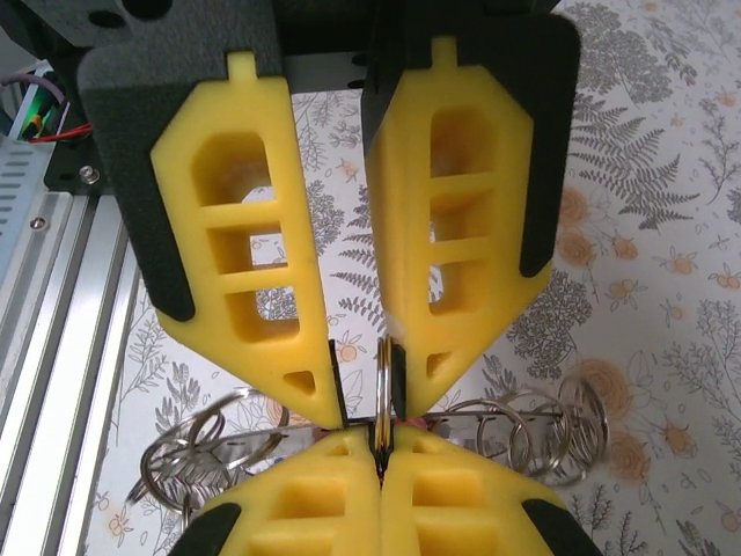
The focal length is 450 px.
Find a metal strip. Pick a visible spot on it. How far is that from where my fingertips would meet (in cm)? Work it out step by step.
Where the fingertips would meet: pixel (379, 450), depth: about 9.3 cm
Metal strip: pixel (35, 532), depth: about 24.4 cm
Forward = object depth - fingertip depth = 24.4 - 9.3 = 15.1 cm
Right of the fingertips: about -18.5 cm
Down from the fingertips: about 10.3 cm
Total distance = sqrt(forward^2 + right^2 + down^2) = sqrt(15.1^2 + (-18.5)^2 + 10.3^2) = 26.0 cm
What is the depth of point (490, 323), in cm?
8.1
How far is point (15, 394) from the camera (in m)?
0.276
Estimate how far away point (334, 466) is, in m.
0.073
